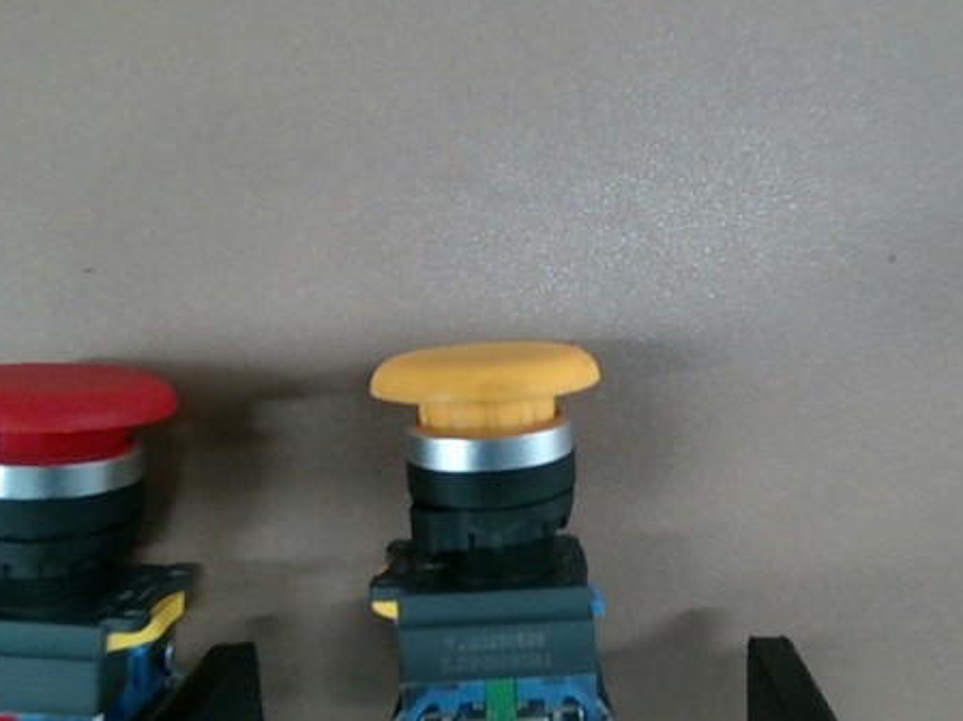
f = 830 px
Measured from the fingertips, the yellow button at (475, 387) is 6 cm away.
